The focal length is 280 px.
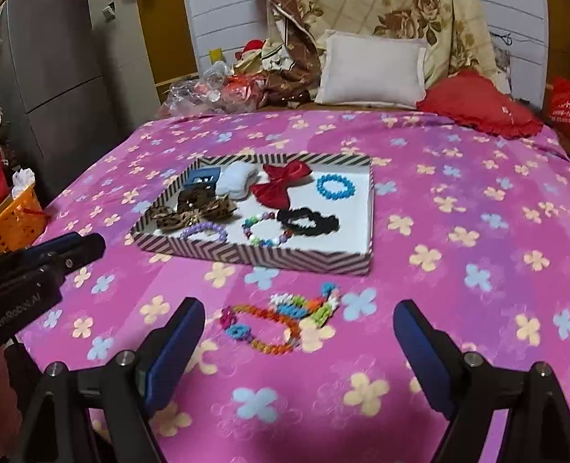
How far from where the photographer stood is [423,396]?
0.579ft

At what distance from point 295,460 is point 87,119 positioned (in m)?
1.646

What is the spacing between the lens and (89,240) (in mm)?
149

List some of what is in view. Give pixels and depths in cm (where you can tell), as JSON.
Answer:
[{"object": "grey fridge", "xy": [54, 69]}, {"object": "striped-rim tray", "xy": [263, 257], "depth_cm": 30.4}]

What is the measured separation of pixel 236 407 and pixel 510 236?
39.2cm

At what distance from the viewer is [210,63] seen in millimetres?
1202

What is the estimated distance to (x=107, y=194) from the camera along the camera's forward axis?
556 mm

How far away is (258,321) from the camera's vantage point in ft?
0.868

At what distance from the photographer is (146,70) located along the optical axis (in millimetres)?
1320

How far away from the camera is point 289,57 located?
0.939 meters

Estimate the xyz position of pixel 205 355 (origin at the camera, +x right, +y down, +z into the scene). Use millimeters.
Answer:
(-78, 121, 241)

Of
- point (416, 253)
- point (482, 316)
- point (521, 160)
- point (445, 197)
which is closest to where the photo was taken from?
point (482, 316)

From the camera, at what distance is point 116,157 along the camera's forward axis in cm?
73.8

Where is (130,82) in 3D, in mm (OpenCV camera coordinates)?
(-1032, -978, 1401)

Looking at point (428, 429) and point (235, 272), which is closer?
point (428, 429)

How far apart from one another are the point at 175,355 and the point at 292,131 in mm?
643

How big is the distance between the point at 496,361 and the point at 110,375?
284mm

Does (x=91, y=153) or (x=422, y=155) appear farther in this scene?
(x=91, y=153)
